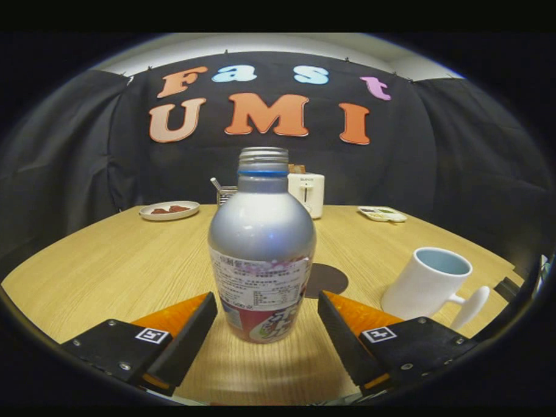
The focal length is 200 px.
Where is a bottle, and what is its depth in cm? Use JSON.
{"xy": [261, 250], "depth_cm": 9.9}
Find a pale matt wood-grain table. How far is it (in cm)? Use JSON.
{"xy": [111, 268], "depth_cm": 26.6}
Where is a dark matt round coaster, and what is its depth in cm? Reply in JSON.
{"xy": [327, 279], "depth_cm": 23.5}
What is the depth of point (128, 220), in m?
0.554
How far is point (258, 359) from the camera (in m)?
0.126
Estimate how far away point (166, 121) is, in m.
0.651
